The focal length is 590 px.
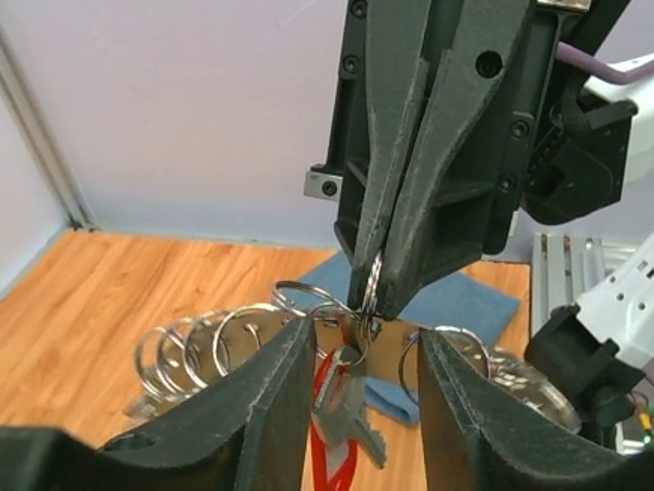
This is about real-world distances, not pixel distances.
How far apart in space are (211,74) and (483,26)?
65.3cm

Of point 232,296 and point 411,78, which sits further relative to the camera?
point 232,296

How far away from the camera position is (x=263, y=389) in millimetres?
97

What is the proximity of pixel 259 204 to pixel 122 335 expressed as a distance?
0.894 feet

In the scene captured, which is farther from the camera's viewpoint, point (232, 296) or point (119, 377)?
point (232, 296)

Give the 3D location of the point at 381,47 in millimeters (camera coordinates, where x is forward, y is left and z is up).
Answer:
(174, -16, 58)

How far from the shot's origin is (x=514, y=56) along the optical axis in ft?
0.58

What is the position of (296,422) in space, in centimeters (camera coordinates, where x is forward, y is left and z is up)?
(11.7, 0.6, -3.6)

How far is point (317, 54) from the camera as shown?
71.9 cm

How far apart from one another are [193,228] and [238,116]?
9.17 inches

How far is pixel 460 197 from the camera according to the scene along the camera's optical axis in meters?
0.18

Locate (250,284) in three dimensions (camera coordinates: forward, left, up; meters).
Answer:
(0.797, 0.102, -0.053)

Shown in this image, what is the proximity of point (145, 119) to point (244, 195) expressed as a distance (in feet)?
0.57

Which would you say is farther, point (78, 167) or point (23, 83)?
point (78, 167)

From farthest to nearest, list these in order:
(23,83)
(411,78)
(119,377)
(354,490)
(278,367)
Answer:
(23,83) → (119,377) → (354,490) → (411,78) → (278,367)

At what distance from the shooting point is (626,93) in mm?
312

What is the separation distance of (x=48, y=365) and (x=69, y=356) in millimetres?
25

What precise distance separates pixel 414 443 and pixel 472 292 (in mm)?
212

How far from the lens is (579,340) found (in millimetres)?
470

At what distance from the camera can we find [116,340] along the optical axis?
0.74 metres

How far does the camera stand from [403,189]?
0.497 ft

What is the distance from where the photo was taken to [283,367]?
109mm

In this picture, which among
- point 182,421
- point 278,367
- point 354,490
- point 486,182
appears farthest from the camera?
point 354,490
